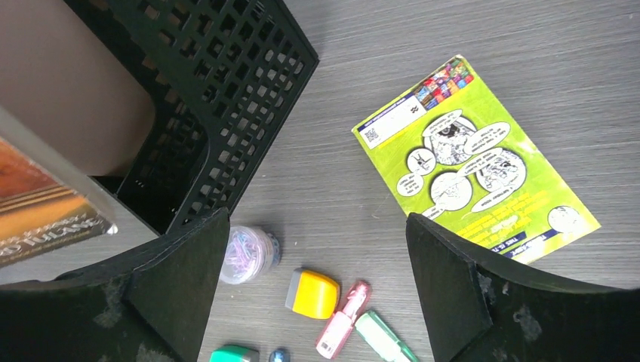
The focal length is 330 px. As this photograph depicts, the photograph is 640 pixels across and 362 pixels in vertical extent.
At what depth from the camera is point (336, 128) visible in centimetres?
38.1

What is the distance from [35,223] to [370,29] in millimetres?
370

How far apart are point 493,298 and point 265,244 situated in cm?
29.0

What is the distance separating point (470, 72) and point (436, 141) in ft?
0.243

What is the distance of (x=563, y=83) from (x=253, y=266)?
357 mm

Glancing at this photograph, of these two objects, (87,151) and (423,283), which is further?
(87,151)

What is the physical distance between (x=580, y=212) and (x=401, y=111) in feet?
0.590

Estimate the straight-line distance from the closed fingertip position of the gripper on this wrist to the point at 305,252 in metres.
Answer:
0.231

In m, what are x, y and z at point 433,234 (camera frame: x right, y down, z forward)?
(0.039, 0.018, 0.114)

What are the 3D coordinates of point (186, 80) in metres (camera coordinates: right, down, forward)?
(-0.106, -0.080, 0.255)

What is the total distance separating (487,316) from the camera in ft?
0.255

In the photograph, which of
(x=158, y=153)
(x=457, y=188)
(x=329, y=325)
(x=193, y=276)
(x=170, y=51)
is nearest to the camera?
(x=193, y=276)

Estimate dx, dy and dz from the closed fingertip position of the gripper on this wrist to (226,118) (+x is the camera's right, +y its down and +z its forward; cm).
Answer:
(-8.8, -7.8, 16.2)

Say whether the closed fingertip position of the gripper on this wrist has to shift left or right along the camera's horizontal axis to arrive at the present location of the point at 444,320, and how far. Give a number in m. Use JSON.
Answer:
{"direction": "right", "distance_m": 0.042}

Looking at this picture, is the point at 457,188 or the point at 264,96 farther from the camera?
the point at 264,96

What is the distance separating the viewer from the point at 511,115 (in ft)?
1.073

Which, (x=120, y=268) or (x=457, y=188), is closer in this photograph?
(x=120, y=268)

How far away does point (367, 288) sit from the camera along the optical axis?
1.109 feet

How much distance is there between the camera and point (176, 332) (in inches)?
3.87

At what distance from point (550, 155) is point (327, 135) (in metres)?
0.227

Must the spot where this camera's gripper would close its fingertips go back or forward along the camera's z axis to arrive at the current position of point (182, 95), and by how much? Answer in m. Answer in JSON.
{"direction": "forward", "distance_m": 0.109}

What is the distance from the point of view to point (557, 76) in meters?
0.320

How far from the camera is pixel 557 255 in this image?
0.979ft

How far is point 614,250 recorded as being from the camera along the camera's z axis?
11.27 inches

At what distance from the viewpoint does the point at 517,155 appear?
0.295 meters

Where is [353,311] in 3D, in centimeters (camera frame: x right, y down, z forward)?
(3.3, 13.3, 33.4)

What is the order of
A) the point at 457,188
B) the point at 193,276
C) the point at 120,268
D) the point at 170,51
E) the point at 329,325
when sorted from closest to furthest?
the point at 120,268
the point at 193,276
the point at 170,51
the point at 457,188
the point at 329,325
